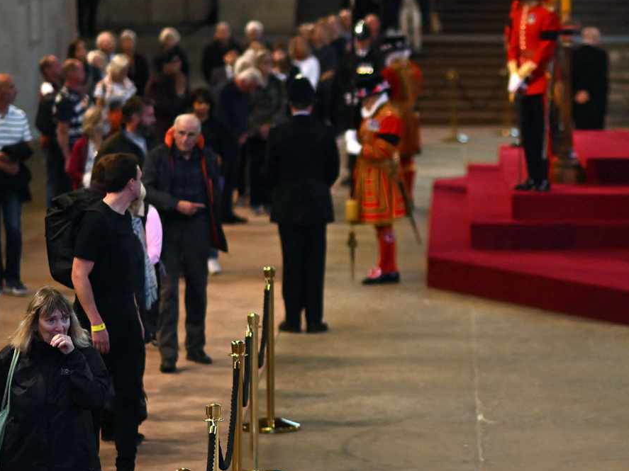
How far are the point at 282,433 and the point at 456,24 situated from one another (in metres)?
20.7

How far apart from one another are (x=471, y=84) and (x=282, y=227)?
15.9 metres

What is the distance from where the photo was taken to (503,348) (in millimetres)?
14247

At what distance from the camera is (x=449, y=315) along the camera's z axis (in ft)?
50.7

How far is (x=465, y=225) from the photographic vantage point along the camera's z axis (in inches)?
725

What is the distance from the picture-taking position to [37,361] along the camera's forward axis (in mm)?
8137

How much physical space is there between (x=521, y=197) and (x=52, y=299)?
942cm

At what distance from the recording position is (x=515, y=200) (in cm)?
1712

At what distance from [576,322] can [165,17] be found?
21.2 meters

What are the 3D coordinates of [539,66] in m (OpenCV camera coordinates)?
(1.88, -1.42, 17.07)

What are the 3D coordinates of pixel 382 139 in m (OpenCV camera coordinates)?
(0.52, -0.74, 15.80)

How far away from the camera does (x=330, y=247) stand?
62.4 feet

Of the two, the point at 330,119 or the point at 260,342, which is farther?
the point at 330,119

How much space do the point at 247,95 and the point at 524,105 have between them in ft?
12.2

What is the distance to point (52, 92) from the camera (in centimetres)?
1787

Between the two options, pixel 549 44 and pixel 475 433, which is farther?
pixel 549 44

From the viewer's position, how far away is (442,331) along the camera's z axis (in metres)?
14.9

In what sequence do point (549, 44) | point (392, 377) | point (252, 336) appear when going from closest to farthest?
point (252, 336) < point (392, 377) < point (549, 44)

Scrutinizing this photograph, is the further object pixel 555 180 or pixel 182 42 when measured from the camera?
pixel 182 42

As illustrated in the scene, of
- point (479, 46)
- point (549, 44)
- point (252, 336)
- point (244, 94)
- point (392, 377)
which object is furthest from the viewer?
point (479, 46)

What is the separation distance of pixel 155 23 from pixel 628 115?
9.79 m

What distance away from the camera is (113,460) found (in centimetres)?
1141

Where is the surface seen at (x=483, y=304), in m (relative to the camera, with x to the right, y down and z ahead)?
(1.32, 0.54, 15.91)
